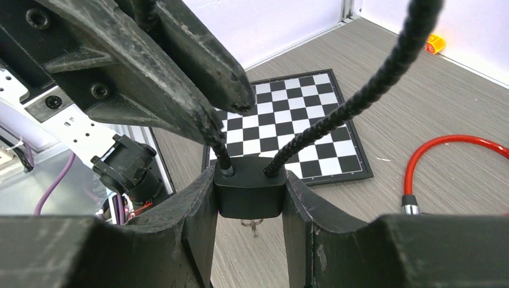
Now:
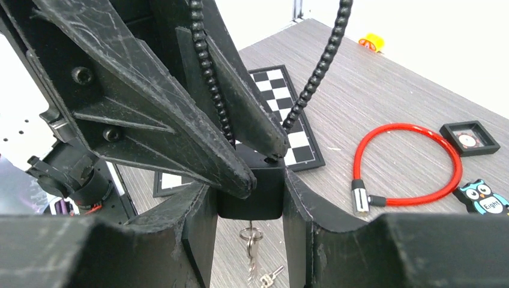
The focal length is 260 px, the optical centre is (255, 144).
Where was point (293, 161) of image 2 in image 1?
[339, 171]
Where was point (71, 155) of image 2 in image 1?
[127, 157]
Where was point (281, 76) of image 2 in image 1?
[327, 80]
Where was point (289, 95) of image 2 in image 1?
[335, 101]
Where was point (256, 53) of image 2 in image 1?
[301, 56]
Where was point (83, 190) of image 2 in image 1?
[136, 188]
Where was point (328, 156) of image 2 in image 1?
[376, 167]
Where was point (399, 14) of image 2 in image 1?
[466, 11]
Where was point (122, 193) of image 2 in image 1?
[170, 192]
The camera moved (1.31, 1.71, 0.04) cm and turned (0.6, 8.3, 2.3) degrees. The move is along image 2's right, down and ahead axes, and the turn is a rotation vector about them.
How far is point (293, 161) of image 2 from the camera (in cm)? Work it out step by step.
Same point in image 1: (339, 171)
Lens distortion: small
Corrected for the turn = (339, 171) rotated by (-0.6, -8.3, -2.3) degrees = (300, 170)
Parallax in y = 170 - 161 = 9 px, too small to triangulate
Depth by eye ≈ 48.4 cm
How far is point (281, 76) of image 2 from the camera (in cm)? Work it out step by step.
Same point in image 1: (327, 80)
Lens distortion: small
Corrected for the turn = (327, 80) rotated by (-0.6, -8.3, -2.3) degrees = (285, 83)
Parallax in y = 83 - 76 = 7 px, too small to triangulate
Depth by eye ≈ 63.9 cm
